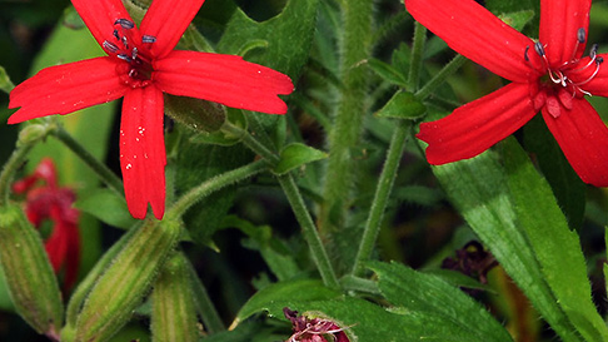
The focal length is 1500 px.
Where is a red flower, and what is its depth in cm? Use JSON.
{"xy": [551, 68], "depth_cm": 18.1}
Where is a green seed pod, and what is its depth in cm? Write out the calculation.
Location: (26, 269)
Endpoints: (1, 206), (54, 337)
Size in pixels = √((54 − 1)² + (337 − 206)²) = 141 px
Physical size ≈ 2.1 cm
Distance from the camera = focal length × physical size ÷ size in pixels = 1500 × 2.1 ÷ 141 = 22.3 cm
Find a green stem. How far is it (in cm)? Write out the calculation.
Location: (293, 203)
Endpoints: (229, 123), (338, 287)
Size in pixels = √((338 − 229)² + (287 − 123)²) = 197 px
Physical size ≈ 2.7 cm
Distance from the camera = focal length × physical size ÷ size in pixels = 1500 × 2.7 ÷ 197 = 20.6 cm
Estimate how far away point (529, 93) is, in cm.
18.0
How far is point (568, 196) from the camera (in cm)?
20.8
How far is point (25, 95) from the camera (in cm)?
17.8
